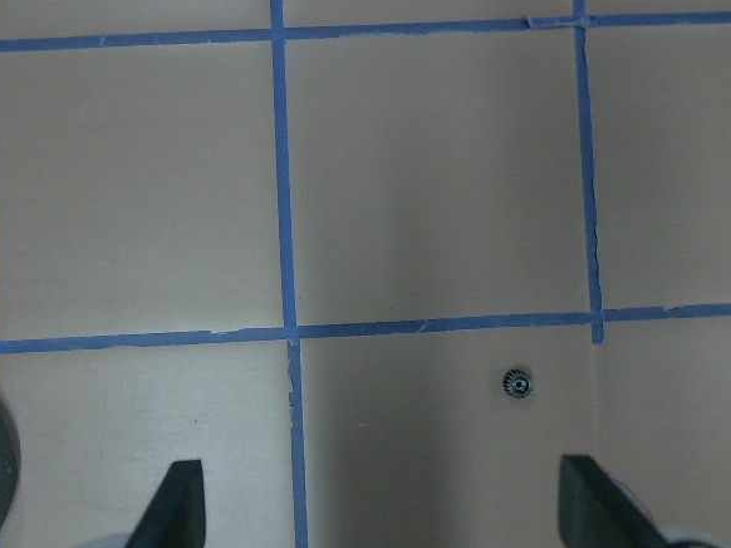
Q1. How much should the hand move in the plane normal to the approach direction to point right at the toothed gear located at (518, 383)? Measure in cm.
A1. 13.2 centimetres to the right and 7.3 centimetres down

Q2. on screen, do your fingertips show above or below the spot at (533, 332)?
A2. below

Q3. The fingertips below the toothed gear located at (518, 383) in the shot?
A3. yes

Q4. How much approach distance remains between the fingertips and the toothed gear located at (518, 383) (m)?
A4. 0.294 metres

